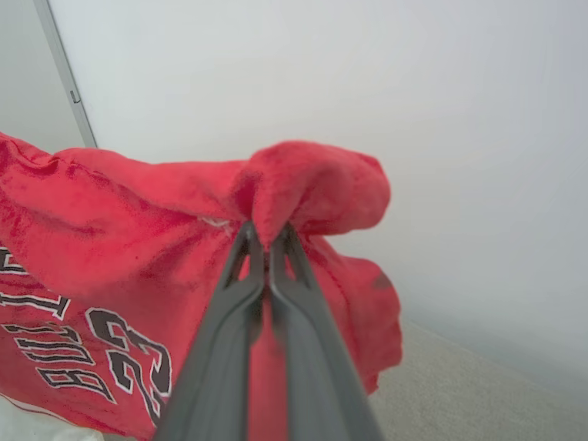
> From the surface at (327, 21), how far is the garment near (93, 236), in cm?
Roughly 47.7 cm.
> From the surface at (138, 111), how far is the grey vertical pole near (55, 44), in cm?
Roughly 30.3 cm.
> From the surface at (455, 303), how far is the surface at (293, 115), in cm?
Roughly 42.8 cm.
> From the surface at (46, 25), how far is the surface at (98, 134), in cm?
Roughly 28.9 cm.
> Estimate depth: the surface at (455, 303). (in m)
The camera is 0.679 m from the surface at (455, 303).
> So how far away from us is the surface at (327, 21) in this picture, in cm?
52.6 cm, roughly.
